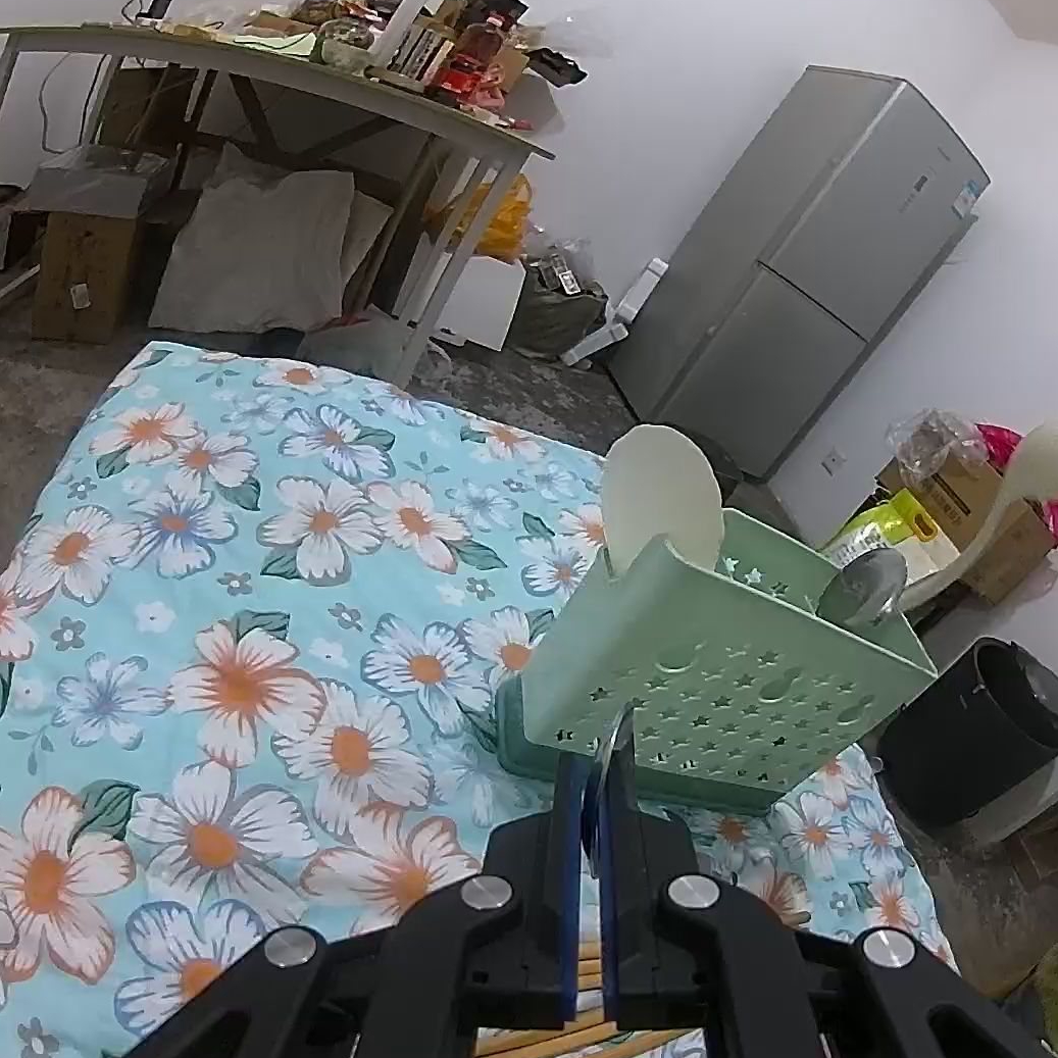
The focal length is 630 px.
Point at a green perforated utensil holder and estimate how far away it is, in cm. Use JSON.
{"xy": [742, 684], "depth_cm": 27.8}
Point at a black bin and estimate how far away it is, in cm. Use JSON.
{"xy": [997, 716], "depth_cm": 121.4}
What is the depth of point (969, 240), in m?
1.751
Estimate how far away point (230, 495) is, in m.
0.293
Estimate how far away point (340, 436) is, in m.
0.363
